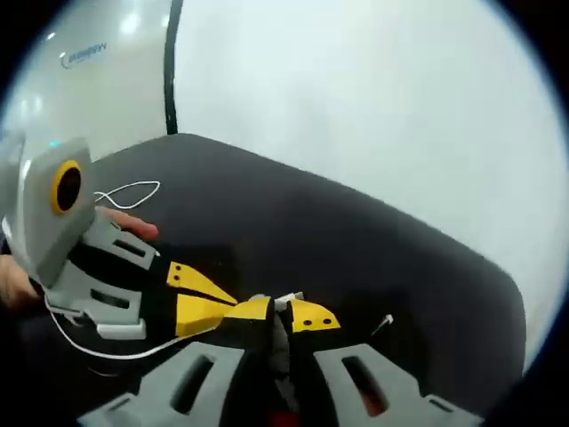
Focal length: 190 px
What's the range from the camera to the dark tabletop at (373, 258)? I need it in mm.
Looks like 171 mm.

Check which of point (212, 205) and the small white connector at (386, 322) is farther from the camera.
Point (212, 205) is deeper.

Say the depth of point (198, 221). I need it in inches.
It's about 8.0 in away.

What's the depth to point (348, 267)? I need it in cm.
Close to 16.2 cm.

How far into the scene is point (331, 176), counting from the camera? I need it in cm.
Point (331, 176) sits about 32.0 cm away.

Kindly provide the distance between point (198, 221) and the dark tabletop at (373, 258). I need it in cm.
Roughly 19.6 cm.

